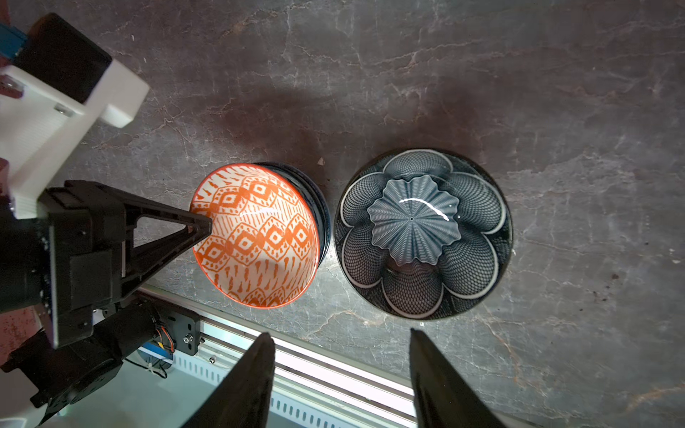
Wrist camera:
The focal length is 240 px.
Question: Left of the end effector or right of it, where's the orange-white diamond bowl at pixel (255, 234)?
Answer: Easy: left.

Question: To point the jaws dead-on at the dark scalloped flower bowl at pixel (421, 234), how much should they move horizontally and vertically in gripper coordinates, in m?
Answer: It's 0.070 metres to the right and 0.021 metres down in the gripper's frame.

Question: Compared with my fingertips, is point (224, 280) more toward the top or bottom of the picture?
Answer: Point (224, 280) is nearer the top of the picture than the fingertips.

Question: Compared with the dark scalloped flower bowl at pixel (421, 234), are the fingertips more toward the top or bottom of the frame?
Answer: The fingertips are closer to the bottom edge than the dark scalloped flower bowl at pixel (421, 234).

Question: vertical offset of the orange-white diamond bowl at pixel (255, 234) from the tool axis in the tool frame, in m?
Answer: For the arm to point straight at the orange-white diamond bowl at pixel (255, 234), its up/down shift in the gripper's own frame is 0.043 metres down.

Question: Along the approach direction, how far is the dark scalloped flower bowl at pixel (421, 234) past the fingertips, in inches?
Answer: That'd be 4.4 inches.

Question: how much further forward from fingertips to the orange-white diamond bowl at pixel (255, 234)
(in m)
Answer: Looks like 0.147 metres.

